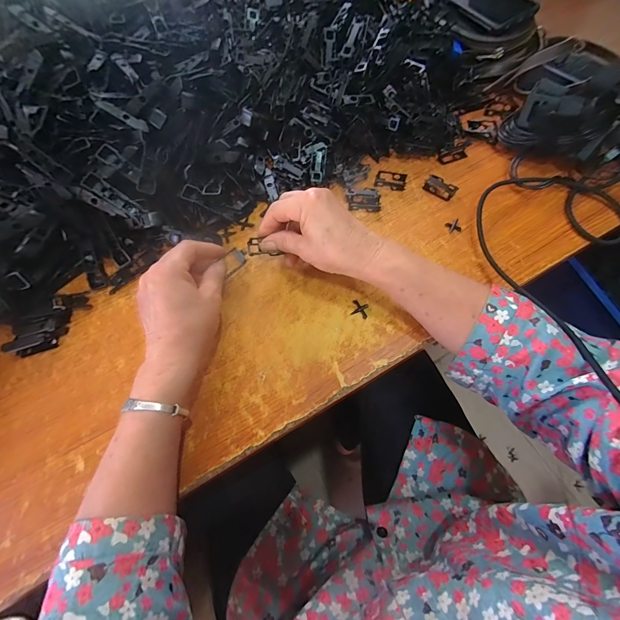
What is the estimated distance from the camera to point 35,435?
32.7cm

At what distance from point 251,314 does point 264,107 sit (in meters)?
0.282

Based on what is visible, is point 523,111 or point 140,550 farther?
point 523,111

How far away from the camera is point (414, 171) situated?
419 millimetres

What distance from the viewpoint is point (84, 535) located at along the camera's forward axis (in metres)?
0.226

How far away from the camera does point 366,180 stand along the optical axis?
419 millimetres

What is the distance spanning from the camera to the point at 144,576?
0.229 meters

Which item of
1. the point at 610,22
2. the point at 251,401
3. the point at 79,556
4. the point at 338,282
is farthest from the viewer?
the point at 610,22

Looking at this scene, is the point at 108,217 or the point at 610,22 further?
the point at 610,22

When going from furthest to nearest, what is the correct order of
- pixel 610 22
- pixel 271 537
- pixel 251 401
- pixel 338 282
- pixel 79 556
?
pixel 610 22, pixel 271 537, pixel 338 282, pixel 251 401, pixel 79 556

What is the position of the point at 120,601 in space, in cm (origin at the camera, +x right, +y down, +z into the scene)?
(-12.0, 18.6, 21.4)

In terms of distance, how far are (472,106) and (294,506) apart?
0.618 meters

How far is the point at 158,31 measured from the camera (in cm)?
45.7

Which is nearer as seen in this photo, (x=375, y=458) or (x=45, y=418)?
(x=45, y=418)

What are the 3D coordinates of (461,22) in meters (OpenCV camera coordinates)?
(0.217, -0.410, 0.439)

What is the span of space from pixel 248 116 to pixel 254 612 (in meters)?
0.580

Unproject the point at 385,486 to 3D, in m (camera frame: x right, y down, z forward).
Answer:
(0.111, 0.254, 0.470)

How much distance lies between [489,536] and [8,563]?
0.426 meters

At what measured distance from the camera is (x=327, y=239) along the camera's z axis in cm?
29.4

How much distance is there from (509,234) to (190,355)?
1.222 ft

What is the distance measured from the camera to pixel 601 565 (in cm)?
21.3

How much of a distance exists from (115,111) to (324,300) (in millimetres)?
339

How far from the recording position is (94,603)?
210 mm
